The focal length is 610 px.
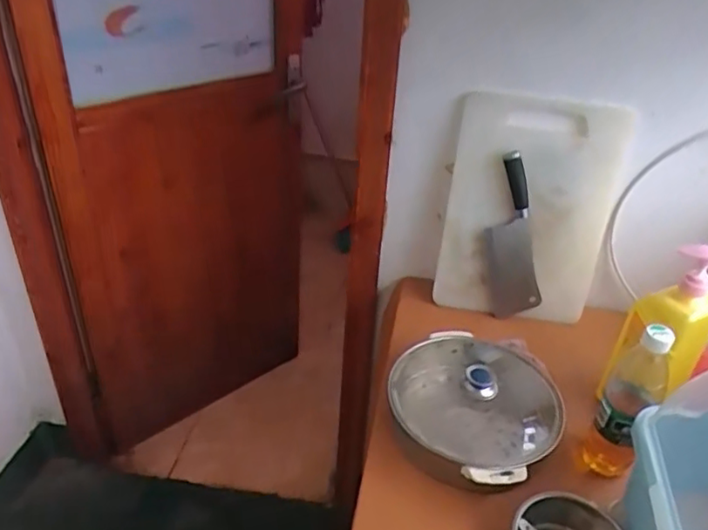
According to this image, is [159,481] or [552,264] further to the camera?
[159,481]

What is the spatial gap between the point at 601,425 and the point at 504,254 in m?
0.335

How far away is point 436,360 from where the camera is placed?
0.908m

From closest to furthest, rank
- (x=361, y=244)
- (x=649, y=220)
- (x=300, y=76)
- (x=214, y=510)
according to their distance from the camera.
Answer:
(x=649, y=220)
(x=361, y=244)
(x=300, y=76)
(x=214, y=510)

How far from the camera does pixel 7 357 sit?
1.276 metres

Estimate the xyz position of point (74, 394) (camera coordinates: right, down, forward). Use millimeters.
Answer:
(-706, 327, 1535)

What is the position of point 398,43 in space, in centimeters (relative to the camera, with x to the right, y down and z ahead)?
(6.2, -30.7, 84.1)

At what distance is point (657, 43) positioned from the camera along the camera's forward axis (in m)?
0.913

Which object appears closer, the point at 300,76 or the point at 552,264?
the point at 552,264

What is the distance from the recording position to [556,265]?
1029 mm

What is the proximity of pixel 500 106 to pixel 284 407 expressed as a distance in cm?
115.6

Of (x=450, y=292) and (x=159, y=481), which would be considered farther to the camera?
(x=159, y=481)

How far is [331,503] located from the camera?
161.4 centimetres

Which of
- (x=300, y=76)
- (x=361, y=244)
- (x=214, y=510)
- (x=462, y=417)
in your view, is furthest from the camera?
(x=214, y=510)

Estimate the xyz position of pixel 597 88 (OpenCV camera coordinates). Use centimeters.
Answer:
(39.7, -28.8, 99.0)

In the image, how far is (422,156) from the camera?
102.1cm

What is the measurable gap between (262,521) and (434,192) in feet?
3.483

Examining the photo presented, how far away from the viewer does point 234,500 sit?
1650mm

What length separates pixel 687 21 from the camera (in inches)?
34.80

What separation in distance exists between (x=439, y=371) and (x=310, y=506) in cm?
87.4

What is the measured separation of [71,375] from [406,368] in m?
0.984

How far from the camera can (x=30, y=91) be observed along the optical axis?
108.5 cm

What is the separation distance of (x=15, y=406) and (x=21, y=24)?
79.4 cm
